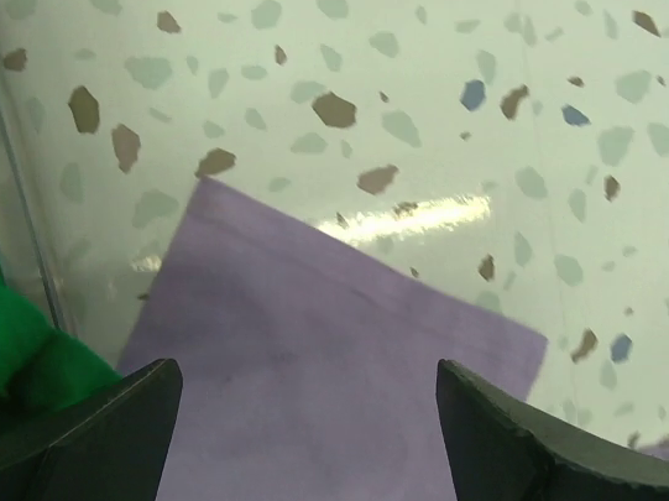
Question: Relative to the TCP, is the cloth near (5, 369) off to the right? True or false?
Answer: false

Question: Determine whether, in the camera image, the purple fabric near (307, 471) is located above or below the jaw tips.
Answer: below

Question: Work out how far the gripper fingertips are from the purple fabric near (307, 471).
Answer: 10.9 centimetres

